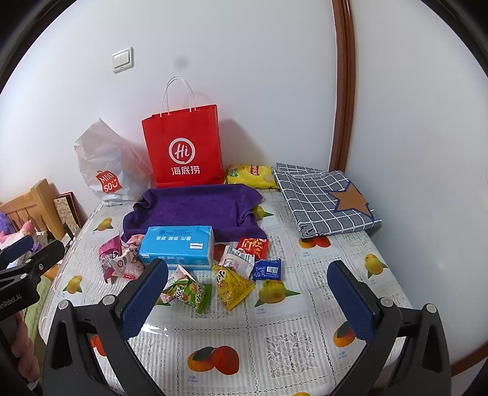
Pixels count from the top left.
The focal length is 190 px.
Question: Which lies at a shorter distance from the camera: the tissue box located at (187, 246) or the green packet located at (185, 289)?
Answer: The green packet

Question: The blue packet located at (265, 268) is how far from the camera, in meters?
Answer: Around 0.353 meters

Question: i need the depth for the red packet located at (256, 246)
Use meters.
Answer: Around 0.395 meters

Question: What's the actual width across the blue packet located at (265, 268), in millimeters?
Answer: Around 53 millimeters

